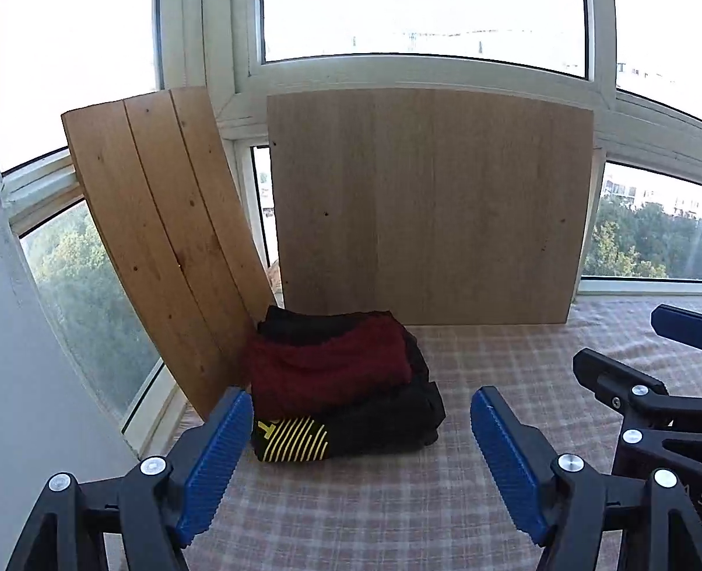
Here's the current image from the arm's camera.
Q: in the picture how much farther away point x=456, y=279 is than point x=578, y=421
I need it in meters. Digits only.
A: 0.182
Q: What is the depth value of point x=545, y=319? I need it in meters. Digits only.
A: 0.612
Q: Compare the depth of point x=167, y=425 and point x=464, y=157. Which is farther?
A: point x=464, y=157
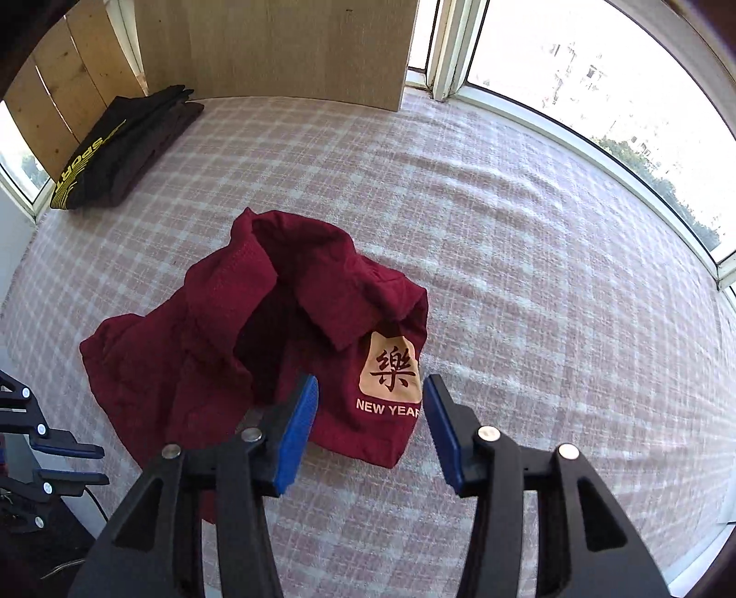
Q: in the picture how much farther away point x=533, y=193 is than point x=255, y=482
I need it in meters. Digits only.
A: 0.214
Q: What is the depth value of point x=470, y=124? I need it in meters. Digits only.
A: 0.319
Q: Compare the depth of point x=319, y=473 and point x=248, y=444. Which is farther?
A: point x=319, y=473
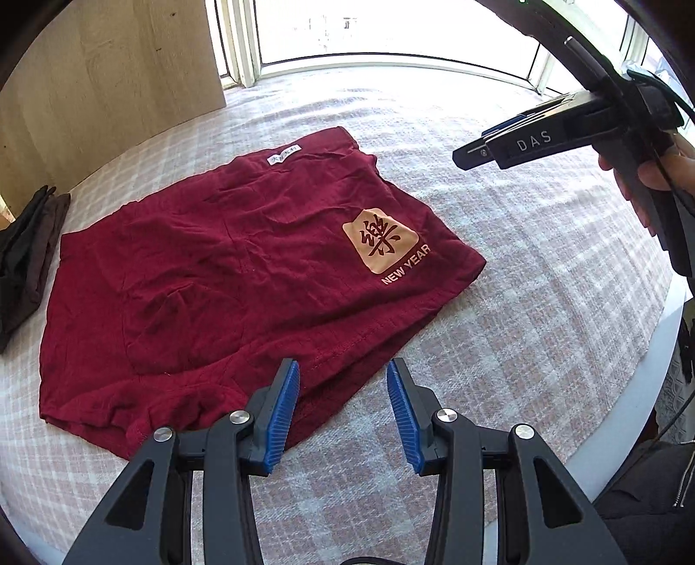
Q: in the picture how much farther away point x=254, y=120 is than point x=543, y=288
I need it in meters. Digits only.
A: 0.100
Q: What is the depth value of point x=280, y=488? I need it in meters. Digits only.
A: 0.127
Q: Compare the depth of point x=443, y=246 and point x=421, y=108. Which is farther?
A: point x=421, y=108
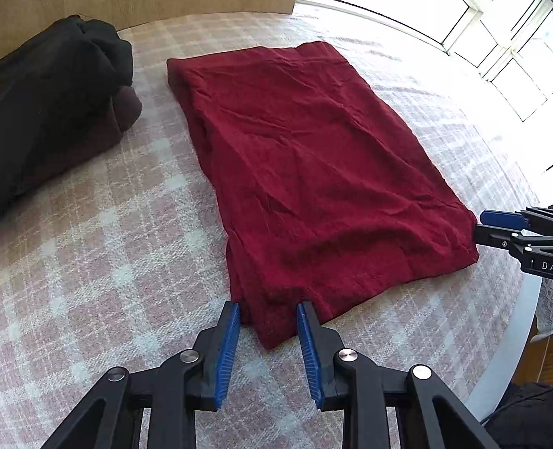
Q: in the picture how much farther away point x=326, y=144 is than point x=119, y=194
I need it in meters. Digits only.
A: 0.039
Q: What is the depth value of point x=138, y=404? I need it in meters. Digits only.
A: 0.057
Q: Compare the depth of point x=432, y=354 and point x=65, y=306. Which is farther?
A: point x=432, y=354
